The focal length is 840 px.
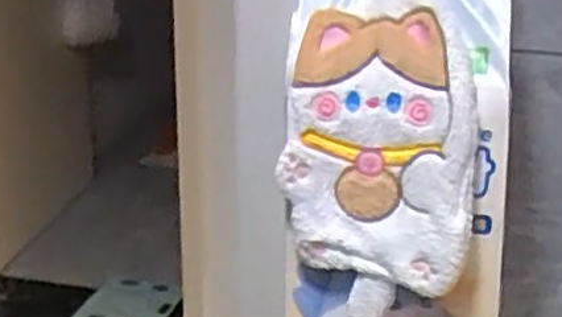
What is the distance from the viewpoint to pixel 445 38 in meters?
0.555

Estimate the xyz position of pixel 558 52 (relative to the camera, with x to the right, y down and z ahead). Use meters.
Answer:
(0.210, -0.080, 0.622)

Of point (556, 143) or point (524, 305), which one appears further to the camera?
point (524, 305)

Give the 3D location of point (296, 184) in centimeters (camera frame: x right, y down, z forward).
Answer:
(1.1, 1.8, 58.4)

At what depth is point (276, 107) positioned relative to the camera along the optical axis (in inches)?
68.08

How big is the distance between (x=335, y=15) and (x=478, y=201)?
6.39 inches

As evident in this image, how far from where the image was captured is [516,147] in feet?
2.162

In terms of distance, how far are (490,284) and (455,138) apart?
0.377ft

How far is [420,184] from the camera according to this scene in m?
0.566

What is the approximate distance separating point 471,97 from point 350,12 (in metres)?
0.107

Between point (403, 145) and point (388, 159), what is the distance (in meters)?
0.014

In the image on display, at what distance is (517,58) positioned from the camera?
24.92 inches

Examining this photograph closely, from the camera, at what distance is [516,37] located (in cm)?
62.7

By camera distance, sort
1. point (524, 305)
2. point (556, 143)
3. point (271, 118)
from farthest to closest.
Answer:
1. point (271, 118)
2. point (524, 305)
3. point (556, 143)

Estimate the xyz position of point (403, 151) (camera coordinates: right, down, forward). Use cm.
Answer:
(8.3, -0.5, 56.8)

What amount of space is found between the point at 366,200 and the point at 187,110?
148.9 cm

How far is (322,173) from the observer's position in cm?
58.6

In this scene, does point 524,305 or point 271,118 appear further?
point 271,118

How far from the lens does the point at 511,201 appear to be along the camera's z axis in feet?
2.220

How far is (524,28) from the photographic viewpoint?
0.620m

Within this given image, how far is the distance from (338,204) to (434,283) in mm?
86

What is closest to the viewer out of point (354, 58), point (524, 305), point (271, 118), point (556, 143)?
point (354, 58)

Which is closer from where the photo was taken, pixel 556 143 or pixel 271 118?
pixel 556 143
